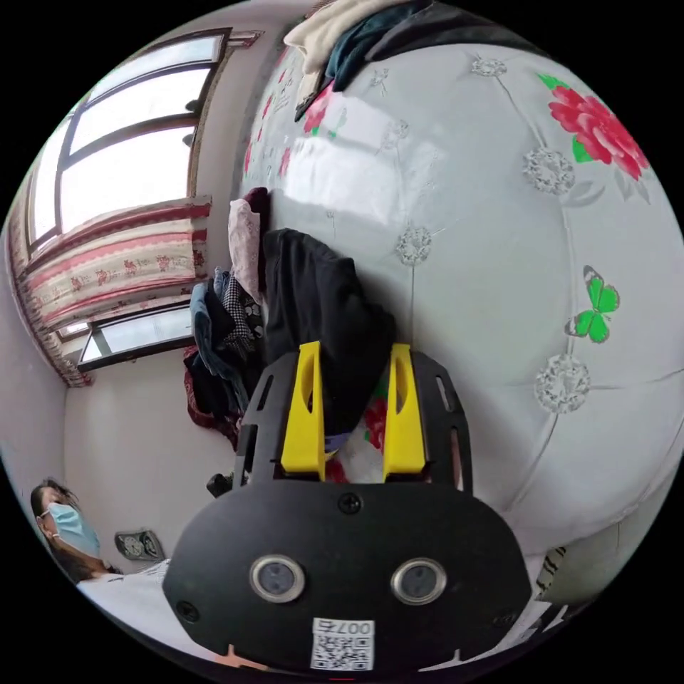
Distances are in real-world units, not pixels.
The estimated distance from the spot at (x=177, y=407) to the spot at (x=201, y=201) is 1.856 m.
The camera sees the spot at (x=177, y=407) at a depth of 1.526 m.
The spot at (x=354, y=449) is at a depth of 0.277 m.
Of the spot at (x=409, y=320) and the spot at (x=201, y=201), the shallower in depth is the spot at (x=409, y=320).
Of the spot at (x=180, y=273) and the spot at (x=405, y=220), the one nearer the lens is the spot at (x=405, y=220).
